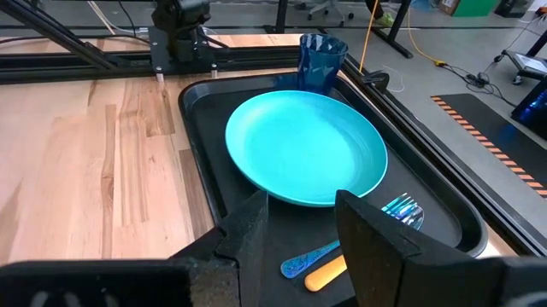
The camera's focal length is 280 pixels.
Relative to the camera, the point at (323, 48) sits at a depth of fifty-two centimetres.
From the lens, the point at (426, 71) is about two hundred seventy-one centimetres away.
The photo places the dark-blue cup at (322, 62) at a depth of forty-nine centimetres.
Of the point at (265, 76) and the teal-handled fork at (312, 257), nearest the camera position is the teal-handled fork at (312, 257).
